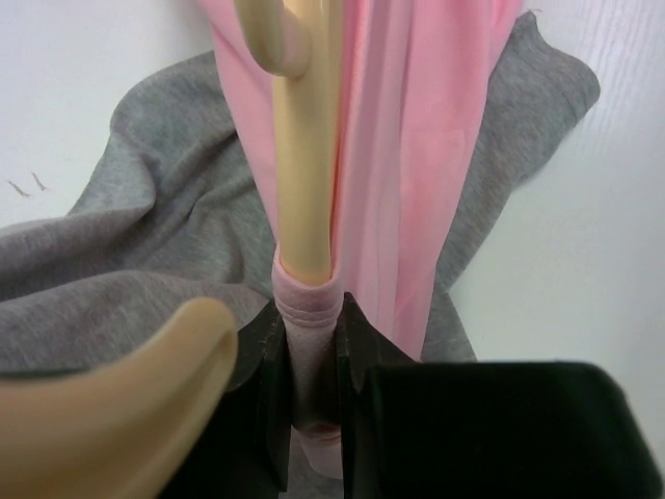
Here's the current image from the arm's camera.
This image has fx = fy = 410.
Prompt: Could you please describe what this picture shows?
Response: A close-up view shows pink fabric gathered near black gripper parts and smooth beige rounded pieces, with a crumpled grey cloth beneath it on a white surface.

Prompt: Guess how far the point at (135,239) is from the lens. Reply in plain English.
Response: It's 0.255 m away.

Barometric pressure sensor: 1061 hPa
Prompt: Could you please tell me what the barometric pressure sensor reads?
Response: 1061 hPa

